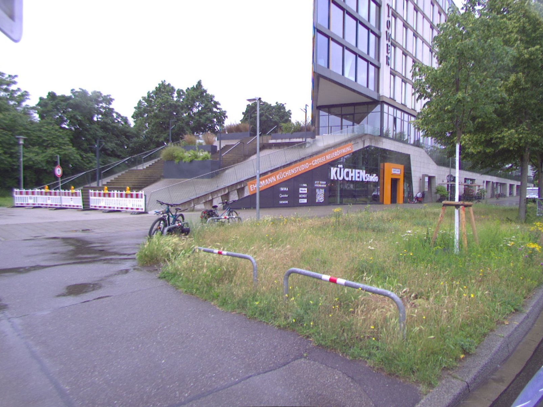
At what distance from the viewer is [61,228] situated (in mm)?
10884

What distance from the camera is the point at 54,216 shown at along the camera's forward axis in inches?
578

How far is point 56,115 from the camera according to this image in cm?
3658

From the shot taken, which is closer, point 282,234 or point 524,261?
point 524,261

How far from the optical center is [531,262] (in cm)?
562

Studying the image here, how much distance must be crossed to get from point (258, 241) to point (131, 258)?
2.53 metres

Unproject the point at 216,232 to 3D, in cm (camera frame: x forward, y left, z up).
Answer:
(874, 141, -73)

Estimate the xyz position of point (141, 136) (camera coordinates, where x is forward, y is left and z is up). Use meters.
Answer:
(46.49, 17.70, 8.77)

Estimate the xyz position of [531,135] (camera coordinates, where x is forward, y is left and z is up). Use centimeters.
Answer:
(1232, -979, 248)

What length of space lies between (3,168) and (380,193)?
38243 millimetres

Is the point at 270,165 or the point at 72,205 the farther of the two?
the point at 270,165

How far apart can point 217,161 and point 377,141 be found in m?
16.7

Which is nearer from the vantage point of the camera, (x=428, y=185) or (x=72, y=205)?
(x=72, y=205)

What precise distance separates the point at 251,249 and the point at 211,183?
15.0m

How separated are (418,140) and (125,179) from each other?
32926 mm

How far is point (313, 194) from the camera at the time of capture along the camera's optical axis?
25619mm

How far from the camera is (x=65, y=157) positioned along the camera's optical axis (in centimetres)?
3564

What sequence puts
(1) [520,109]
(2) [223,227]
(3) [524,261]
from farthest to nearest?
(1) [520,109] > (2) [223,227] > (3) [524,261]

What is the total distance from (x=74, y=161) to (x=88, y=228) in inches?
1176

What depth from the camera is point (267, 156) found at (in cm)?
2623

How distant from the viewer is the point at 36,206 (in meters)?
20.6

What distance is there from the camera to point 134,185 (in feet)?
75.2

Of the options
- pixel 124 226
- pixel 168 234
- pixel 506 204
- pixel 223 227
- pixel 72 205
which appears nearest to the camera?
pixel 168 234
